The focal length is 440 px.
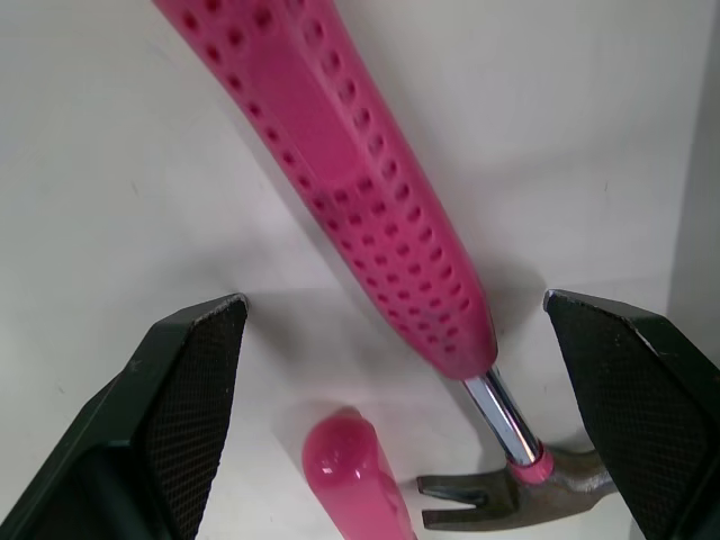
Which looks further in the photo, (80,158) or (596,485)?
(596,485)

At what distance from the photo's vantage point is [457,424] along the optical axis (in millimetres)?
120

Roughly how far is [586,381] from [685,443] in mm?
23

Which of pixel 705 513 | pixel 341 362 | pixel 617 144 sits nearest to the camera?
pixel 705 513

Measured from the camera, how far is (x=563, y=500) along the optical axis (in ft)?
0.371

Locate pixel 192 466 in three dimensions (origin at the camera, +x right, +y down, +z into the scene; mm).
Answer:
(-26, 31, 70)

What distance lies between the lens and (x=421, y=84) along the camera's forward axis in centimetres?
7.6

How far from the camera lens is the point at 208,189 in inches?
3.39

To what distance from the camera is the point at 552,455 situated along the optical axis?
0.372 feet

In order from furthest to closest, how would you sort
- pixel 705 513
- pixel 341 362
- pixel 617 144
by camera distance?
pixel 341 362, pixel 617 144, pixel 705 513

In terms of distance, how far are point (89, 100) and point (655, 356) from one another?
10.2 cm

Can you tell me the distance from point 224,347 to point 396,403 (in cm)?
5.2

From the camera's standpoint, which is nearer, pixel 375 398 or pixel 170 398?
pixel 170 398

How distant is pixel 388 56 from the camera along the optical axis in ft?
0.242

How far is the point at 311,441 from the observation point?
11.6 centimetres

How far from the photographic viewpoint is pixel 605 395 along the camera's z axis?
0.078 meters

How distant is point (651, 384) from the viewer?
2.60 inches

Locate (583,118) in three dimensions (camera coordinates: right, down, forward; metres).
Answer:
(0.040, -0.027, 0.078)

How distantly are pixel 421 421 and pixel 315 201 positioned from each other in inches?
2.82

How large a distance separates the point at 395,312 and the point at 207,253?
4.1 cm

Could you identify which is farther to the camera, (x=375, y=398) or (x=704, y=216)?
(x=375, y=398)

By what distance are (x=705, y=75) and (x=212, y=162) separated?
0.088 m

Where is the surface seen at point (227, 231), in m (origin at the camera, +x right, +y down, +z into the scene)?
(-0.027, -0.008, 0.091)
